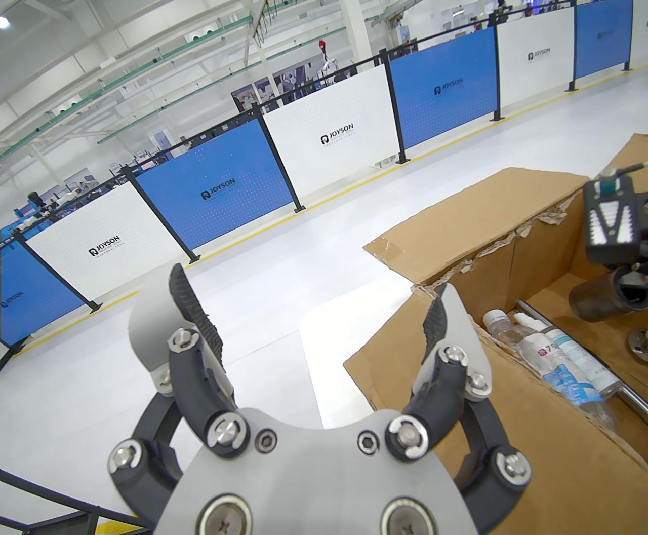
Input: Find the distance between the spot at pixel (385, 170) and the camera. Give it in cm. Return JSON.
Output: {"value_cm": 288.9}
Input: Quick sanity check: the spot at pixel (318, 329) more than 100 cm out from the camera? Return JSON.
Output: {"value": false}
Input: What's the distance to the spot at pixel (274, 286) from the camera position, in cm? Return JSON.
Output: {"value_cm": 187.5}
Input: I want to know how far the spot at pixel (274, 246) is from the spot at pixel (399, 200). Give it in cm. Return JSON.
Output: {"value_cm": 125.4}
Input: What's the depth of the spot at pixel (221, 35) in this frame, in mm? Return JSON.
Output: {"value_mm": 6427}
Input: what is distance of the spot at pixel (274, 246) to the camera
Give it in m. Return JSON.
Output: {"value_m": 2.395}
